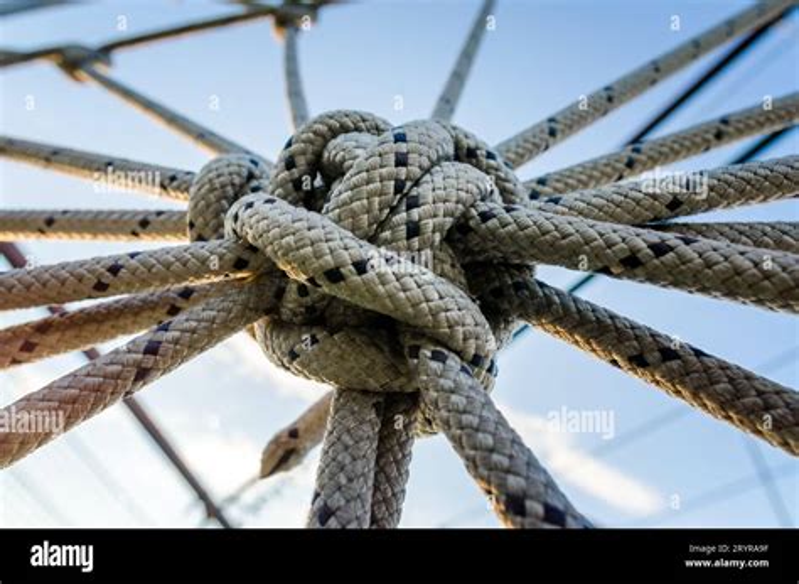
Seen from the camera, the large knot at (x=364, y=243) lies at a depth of 17 inches.
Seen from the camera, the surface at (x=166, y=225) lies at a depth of 21 inches.
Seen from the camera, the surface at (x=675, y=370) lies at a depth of 17 inches.
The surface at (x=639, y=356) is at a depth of 17 inches.
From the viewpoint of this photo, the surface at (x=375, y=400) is 17 inches away.
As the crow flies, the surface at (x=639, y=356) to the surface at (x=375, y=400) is 4 inches.
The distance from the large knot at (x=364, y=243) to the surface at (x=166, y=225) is 6 inches.
